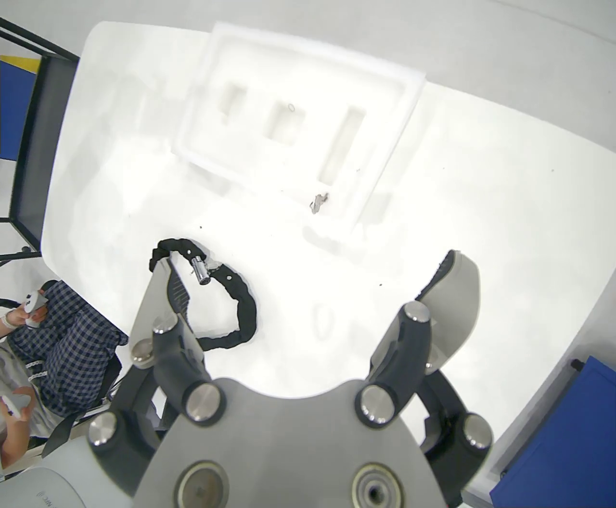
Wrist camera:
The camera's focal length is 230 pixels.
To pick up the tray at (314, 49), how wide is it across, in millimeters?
196 millimeters
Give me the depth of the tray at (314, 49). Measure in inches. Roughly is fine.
11 inches
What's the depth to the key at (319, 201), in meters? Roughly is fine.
0.30 meters
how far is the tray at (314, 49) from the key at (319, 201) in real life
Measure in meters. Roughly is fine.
0.20 meters
